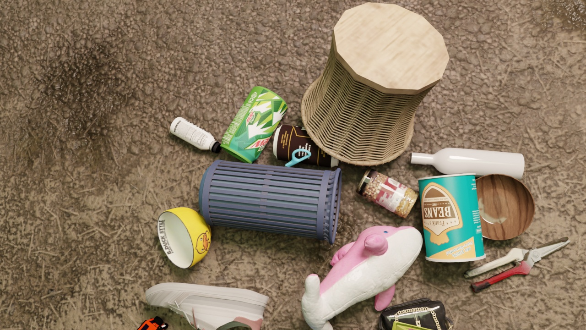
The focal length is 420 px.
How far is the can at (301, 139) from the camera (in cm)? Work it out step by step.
Opposite edges: (273, 151), (339, 161)
Physical size across the line of sight ≈ 13.3 cm
Size in pixels = √((339 − 273)² + (161 − 151)²) = 67 px
Depth = focal length × physical size ÷ size in pixels = 420 × 13.3 ÷ 67 = 83.4 cm
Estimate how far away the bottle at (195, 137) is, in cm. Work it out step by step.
Opposite edges: (171, 123), (220, 150)
Physical size across the line of sight ≈ 11.9 cm
Size in pixels = √((220 − 171)² + (150 − 123)²) = 56 px
Depth = focal length × physical size ÷ size in pixels = 420 × 11.9 ÷ 56 = 89.2 cm
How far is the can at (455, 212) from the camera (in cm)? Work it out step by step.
Opposite edges: (446, 174), (456, 262)
Physical size across the line of sight ≈ 15.5 cm
Size in pixels = √((456 − 446)² + (262 − 174)²) = 89 px
Depth = focal length × physical size ÷ size in pixels = 420 × 15.5 ÷ 89 = 73.1 cm
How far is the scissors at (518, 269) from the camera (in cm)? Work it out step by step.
Opposite edges: (465, 276), (569, 239)
Physical size across the line of sight ≈ 20.0 cm
Size in pixels = √((569 − 465)² + (276 − 239)²) = 110 px
Depth = focal length × physical size ÷ size in pixels = 420 × 20.0 ÷ 110 = 76.4 cm
